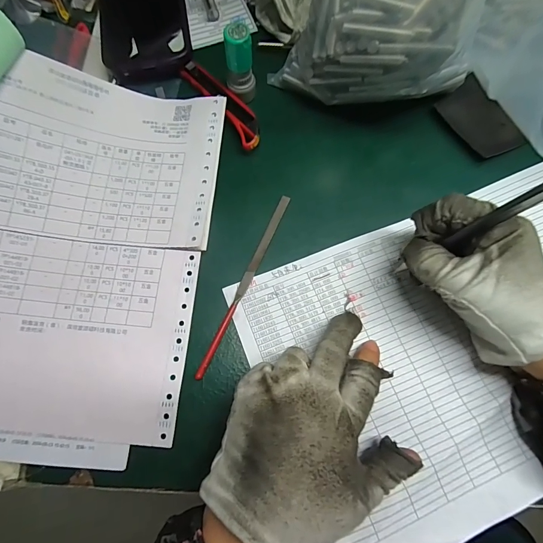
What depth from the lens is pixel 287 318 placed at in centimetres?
25.7

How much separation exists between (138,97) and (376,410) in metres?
0.320

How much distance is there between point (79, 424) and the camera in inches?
9.13

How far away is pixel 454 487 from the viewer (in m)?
0.222

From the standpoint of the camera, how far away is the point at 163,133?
11.75 inches

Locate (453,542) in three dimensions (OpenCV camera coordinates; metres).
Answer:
(0.112, 0.166, 0.212)

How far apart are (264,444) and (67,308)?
0.173m

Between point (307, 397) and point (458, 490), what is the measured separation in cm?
12.0

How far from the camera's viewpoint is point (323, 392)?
0.669ft

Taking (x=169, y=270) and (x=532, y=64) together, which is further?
(x=532, y=64)

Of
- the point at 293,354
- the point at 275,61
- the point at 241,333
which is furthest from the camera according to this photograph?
the point at 275,61

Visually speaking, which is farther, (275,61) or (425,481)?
(275,61)

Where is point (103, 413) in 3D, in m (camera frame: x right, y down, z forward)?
(-0.114, 0.096, 0.234)

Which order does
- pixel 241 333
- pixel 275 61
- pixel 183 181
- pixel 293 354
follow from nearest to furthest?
pixel 293 354 < pixel 241 333 < pixel 183 181 < pixel 275 61

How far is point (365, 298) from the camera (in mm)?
261

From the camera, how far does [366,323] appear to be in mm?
256

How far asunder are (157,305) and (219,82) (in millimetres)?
202

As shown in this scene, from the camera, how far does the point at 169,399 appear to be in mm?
235

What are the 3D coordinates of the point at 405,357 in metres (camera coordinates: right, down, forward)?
(0.096, 0.062, 0.248)

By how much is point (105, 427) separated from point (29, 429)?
1.95 inches

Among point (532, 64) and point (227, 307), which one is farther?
point (532, 64)

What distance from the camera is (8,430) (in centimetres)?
23.0

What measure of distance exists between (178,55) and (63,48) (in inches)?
4.40
